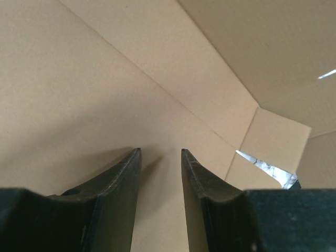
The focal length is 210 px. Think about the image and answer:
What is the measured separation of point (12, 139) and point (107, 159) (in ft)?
0.183

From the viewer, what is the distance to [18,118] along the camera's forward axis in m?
0.115

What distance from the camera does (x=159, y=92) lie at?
0.536 ft

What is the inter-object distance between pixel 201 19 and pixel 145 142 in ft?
0.371

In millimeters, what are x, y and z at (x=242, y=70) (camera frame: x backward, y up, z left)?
(-209, 60, -74)

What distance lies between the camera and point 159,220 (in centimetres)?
16.6

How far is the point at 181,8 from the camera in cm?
16.6

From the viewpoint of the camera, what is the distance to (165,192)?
0.554ft

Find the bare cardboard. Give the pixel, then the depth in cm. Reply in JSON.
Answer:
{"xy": [105, 79], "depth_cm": 14.1}

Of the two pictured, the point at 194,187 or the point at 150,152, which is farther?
the point at 150,152

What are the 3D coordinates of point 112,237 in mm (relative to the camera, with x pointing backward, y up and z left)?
(-74, -39, 21)

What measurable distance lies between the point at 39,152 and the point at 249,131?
19.8cm

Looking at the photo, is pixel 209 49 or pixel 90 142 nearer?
pixel 90 142

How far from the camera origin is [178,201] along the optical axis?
17.6cm

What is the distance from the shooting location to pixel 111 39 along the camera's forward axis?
14.1cm

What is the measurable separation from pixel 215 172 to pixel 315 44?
137 millimetres

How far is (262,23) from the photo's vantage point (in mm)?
165

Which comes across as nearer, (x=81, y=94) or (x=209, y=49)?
(x=81, y=94)
